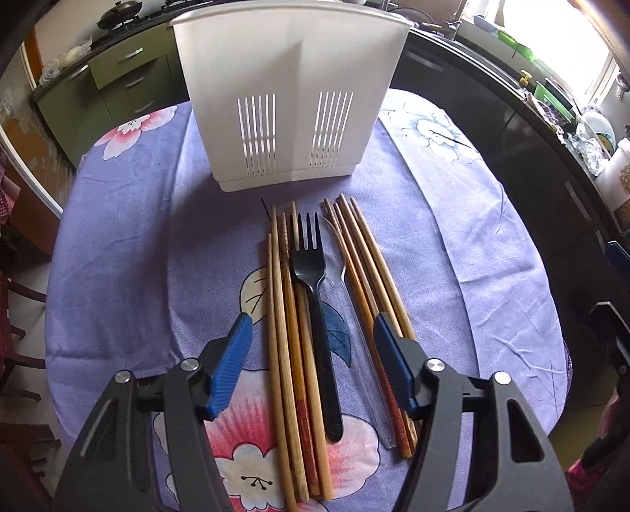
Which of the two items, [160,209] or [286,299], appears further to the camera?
[160,209]

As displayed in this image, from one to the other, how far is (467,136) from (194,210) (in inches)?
29.64

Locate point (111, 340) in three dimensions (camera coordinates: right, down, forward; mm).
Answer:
(-165, 68, 139)

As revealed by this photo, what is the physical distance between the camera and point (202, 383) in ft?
0.226

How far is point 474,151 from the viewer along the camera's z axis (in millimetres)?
287

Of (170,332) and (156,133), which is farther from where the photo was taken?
(156,133)

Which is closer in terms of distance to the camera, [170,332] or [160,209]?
[170,332]

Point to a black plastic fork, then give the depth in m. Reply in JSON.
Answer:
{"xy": [315, 299], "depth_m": 0.169}

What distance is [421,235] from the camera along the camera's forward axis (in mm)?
206

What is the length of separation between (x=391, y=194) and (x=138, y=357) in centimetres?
26.6

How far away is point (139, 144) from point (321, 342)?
1.036 feet

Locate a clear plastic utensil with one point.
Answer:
(352, 318)

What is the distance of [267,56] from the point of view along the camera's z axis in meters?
0.098

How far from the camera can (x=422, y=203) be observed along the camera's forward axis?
0.223 m

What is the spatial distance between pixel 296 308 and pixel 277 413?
76mm

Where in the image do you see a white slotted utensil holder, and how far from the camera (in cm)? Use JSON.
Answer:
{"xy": [289, 102], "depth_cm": 13.4}

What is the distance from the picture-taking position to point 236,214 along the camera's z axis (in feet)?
0.645

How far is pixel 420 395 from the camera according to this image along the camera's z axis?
0.209ft

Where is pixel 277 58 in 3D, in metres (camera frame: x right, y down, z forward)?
(-0.020, -0.112, 0.101)

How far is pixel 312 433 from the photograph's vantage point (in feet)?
0.434
